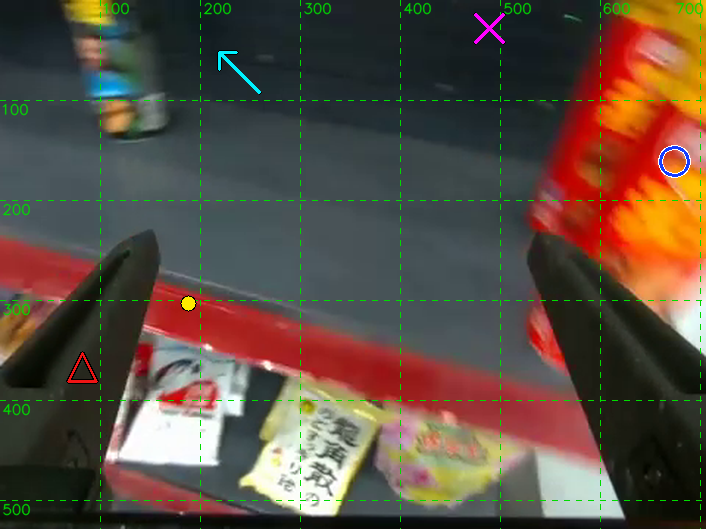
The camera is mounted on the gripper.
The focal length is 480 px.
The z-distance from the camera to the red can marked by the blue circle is two hundred forty-two millimetres.
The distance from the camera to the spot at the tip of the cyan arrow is five hundred twenty-five millimetres.
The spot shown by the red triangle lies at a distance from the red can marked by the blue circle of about two hundred sixty-two millimetres.
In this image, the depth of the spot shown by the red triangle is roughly seventy-nine millimetres.
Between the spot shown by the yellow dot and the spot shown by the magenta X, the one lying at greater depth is the spot shown by the magenta X.
